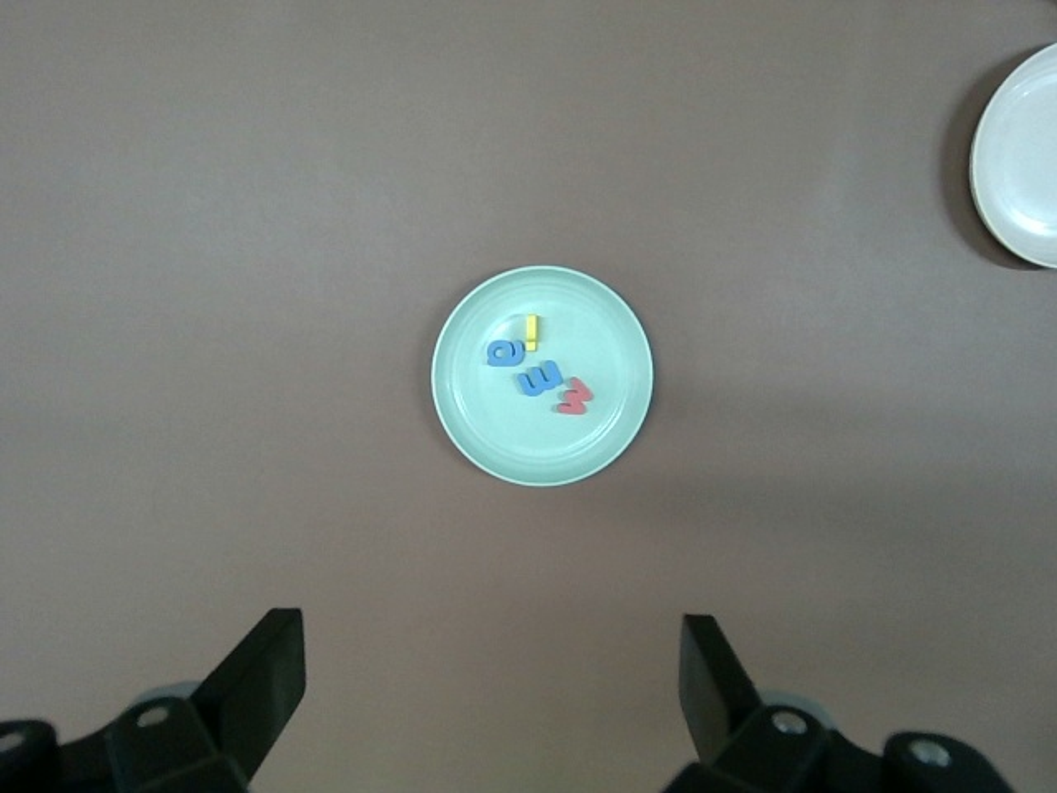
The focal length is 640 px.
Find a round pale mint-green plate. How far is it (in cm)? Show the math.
Location: (512, 433)
Endpoints: (431, 375), (651, 375)
Size in the image = 651 - 431 = 220 px
Actual size ≈ 19.9 cm
Depth = focal length * actual size / size in the image = 640 * 19.9 / 220 = 57.9 cm
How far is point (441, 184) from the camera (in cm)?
57.5
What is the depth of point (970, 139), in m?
0.587
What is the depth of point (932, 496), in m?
0.637
